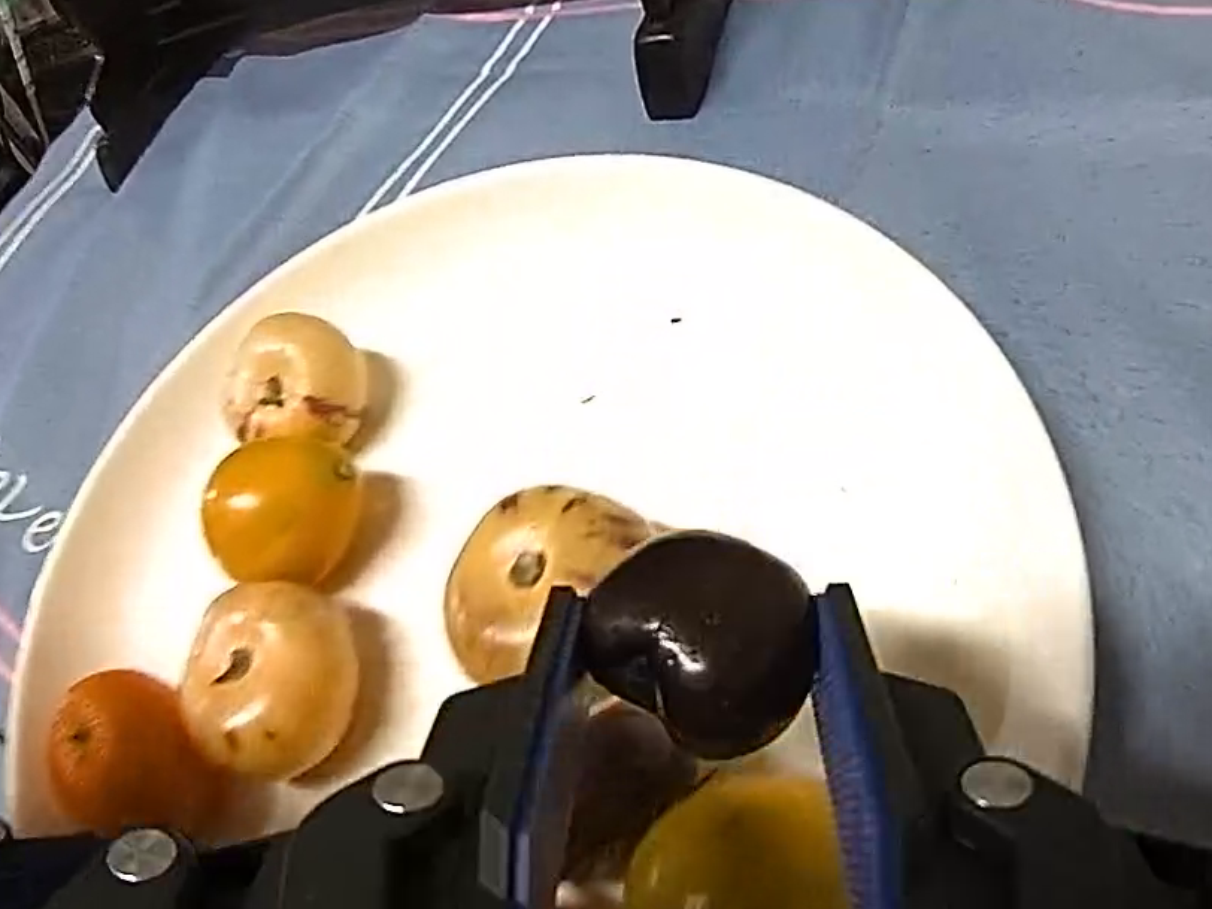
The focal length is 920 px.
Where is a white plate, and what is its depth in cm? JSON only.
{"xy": [681, 339], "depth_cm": 22.4}
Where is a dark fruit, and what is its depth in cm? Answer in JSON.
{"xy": [697, 629], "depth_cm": 10.8}
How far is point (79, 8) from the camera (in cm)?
38.3
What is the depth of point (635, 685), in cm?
11.1
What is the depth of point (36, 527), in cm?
27.4
